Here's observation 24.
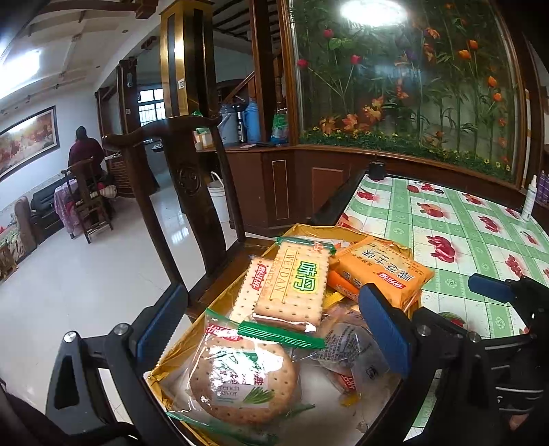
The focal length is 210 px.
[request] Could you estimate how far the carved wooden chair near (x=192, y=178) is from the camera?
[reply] 576 mm
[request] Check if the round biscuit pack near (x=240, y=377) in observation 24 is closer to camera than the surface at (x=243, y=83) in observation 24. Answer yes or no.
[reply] yes
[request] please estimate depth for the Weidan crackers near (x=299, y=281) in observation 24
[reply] 157 mm
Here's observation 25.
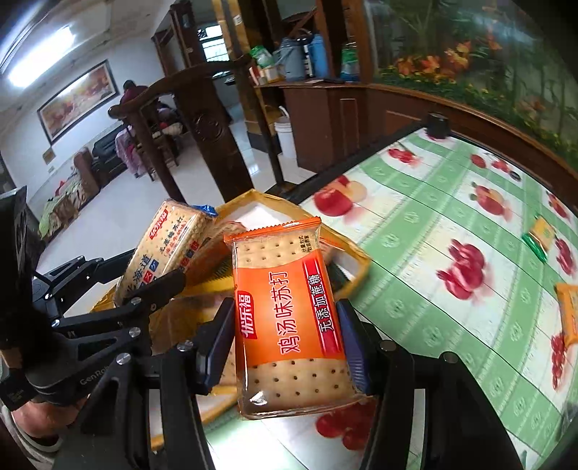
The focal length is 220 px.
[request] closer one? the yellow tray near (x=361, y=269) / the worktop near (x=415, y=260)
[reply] the yellow tray
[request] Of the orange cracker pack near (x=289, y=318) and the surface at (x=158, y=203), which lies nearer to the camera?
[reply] the orange cracker pack near (x=289, y=318)
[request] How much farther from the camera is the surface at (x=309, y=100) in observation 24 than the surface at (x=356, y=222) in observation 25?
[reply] 995 mm
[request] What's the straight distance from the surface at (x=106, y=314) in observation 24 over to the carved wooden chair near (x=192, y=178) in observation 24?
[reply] 1249 mm
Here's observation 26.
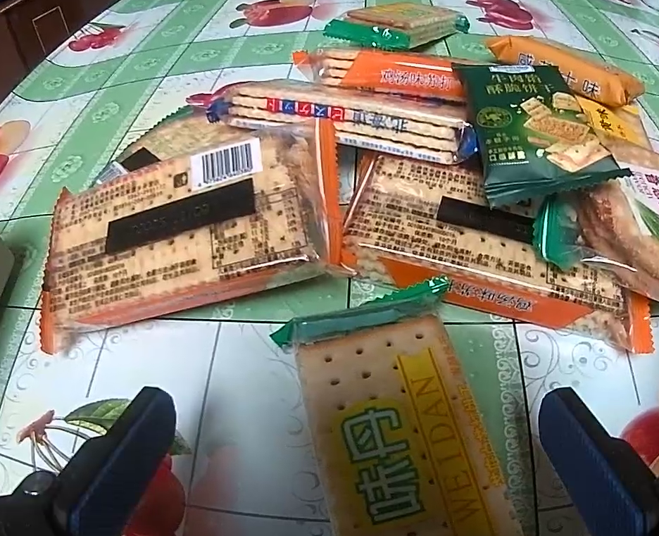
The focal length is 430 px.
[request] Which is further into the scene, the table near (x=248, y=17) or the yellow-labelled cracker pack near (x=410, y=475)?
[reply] the table
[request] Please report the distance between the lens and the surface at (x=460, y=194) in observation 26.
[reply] 155 mm
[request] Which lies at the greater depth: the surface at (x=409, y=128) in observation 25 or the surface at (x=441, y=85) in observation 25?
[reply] the surface at (x=441, y=85) in observation 25
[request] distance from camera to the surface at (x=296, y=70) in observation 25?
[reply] 1188 mm
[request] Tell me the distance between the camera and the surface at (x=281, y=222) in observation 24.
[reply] 1698 mm
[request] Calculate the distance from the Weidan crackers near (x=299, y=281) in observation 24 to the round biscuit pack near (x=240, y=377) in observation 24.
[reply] 83 mm
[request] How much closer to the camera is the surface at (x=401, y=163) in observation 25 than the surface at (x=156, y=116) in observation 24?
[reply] 3287 mm
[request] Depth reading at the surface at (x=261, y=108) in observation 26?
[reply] 178 mm
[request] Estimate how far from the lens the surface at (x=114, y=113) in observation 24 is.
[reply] 2685 mm
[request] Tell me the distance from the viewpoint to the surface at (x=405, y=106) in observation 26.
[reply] 165 mm
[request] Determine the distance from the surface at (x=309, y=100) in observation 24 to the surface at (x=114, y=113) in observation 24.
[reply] 3707 mm
